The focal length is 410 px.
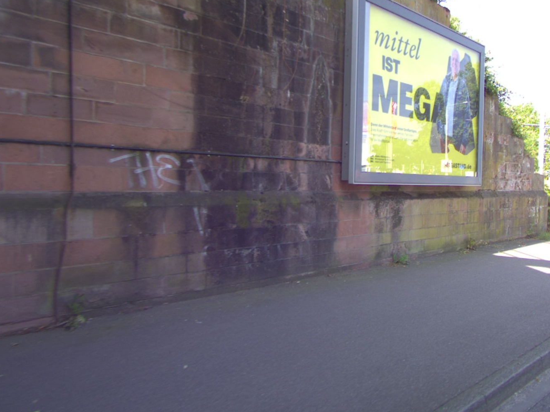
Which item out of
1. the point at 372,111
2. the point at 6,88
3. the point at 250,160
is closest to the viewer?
the point at 6,88

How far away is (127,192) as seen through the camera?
437 cm

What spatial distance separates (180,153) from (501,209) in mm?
7906

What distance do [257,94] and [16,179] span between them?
9.05 ft

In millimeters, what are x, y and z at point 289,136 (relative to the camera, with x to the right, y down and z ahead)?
(197, -917, 5563)

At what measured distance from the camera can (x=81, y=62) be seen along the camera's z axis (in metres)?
4.04

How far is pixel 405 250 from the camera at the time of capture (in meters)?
7.14

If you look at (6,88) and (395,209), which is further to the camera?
(395,209)

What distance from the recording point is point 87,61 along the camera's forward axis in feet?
13.4

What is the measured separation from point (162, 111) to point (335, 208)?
2.79 m

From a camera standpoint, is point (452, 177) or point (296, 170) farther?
point (452, 177)

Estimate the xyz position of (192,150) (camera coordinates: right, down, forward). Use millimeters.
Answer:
(-929, -612, 4751)

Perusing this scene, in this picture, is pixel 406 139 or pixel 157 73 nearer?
pixel 157 73

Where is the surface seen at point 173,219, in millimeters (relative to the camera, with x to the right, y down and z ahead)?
(-1101, 137, 4603)

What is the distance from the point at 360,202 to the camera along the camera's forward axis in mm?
6384

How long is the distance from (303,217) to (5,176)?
3.37 m

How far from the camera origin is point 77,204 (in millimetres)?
4051

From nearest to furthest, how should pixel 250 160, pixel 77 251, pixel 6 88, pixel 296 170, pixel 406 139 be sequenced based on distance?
1. pixel 6 88
2. pixel 77 251
3. pixel 250 160
4. pixel 296 170
5. pixel 406 139

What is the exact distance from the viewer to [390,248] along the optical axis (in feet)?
22.6

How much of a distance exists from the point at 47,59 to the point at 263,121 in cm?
242

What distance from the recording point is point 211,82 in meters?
4.85

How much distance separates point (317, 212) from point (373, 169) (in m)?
1.17

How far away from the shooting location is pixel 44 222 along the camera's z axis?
154 inches
